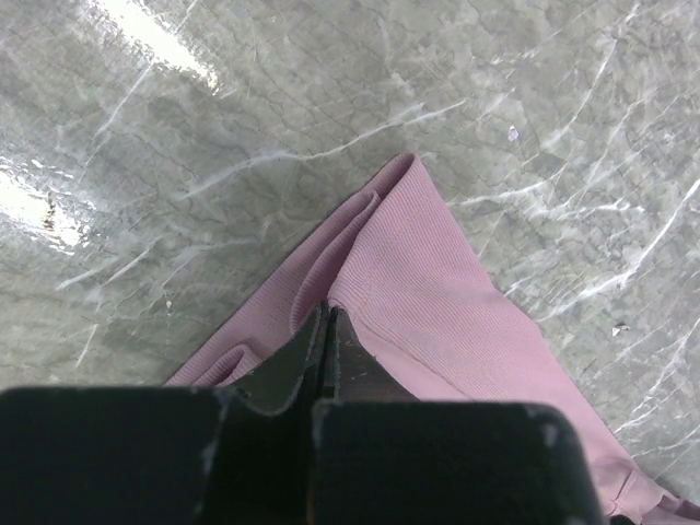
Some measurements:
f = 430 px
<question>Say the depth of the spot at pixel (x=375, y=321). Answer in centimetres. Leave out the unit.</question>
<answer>21</answer>
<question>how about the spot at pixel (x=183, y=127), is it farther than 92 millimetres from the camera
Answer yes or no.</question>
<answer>Yes</answer>
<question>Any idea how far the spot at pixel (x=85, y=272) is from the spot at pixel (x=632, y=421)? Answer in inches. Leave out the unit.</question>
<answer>16</answer>
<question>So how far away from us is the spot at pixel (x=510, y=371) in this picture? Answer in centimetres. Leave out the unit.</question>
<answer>27</answer>
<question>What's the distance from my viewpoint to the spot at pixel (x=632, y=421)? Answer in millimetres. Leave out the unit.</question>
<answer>350</answer>
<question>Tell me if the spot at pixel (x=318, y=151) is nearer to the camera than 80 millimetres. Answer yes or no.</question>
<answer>No</answer>
